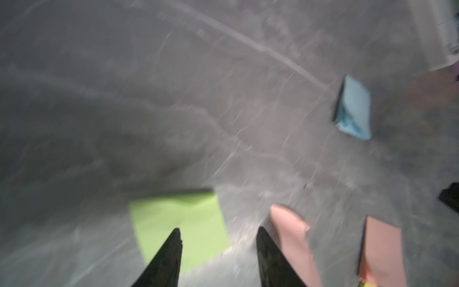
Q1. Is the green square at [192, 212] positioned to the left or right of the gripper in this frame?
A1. Should be left.

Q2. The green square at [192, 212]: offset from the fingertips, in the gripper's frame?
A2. Shift 1.1 in left, 1.2 in down and 1.7 in forward.

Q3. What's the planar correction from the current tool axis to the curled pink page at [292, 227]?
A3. You'd move 3.1 in right and 2.7 in down.

